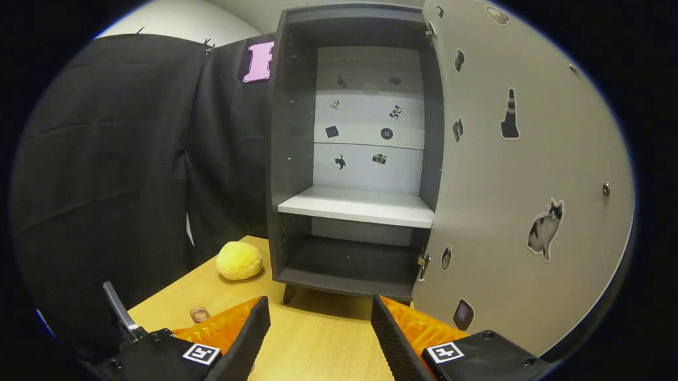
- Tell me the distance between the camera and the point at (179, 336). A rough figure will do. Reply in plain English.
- The camera sees the point at (179, 336) at a depth of 0.06 metres.
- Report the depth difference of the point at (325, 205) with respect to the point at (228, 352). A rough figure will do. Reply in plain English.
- Along the optical axis, the point at (325, 205) lies beyond the point at (228, 352) by 0.44 metres.
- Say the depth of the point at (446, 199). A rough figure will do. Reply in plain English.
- The camera sees the point at (446, 199) at a depth of 0.35 metres.
